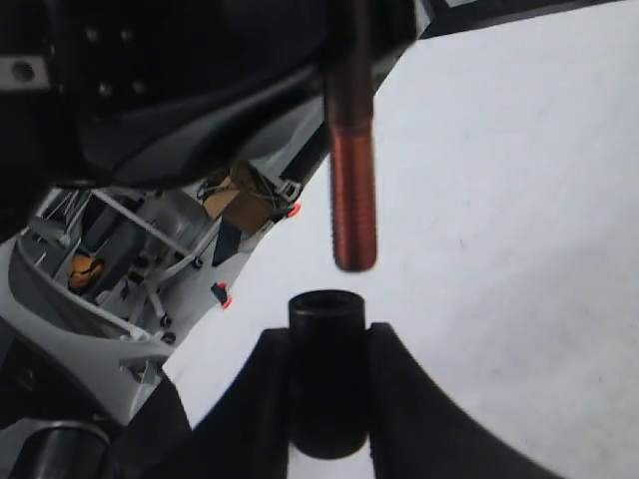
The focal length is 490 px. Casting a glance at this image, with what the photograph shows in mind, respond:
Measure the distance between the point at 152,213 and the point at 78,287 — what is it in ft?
1.891

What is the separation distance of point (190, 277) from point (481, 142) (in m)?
2.383

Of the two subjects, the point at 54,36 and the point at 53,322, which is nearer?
the point at 54,36

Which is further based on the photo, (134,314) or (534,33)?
(134,314)

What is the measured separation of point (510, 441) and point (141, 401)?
35.87 inches

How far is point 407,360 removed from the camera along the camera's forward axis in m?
0.099

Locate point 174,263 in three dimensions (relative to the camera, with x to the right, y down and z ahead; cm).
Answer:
(-87.3, 26.9, 289.0)

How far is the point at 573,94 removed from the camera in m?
0.427

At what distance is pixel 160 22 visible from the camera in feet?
0.375

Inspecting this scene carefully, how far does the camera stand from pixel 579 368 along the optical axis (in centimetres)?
28.9

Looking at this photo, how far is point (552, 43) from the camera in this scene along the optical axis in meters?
0.487

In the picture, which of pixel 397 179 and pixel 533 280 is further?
pixel 397 179

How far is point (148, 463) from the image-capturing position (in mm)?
535

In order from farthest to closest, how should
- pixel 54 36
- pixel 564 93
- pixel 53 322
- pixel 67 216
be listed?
pixel 67 216
pixel 53 322
pixel 564 93
pixel 54 36

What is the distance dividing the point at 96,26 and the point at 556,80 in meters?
0.436

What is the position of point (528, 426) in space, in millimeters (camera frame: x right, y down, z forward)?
(121, 122, 290)

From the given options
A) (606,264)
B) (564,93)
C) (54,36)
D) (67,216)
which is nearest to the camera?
(54,36)

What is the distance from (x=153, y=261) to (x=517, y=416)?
3005 mm

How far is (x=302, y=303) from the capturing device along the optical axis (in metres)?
0.115

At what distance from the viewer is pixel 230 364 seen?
1.755 feet

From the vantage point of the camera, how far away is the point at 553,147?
0.407 meters

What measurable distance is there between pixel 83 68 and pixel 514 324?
0.306 meters

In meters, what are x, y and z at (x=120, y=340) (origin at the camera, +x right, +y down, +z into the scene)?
(-0.437, 0.265, 1.065)
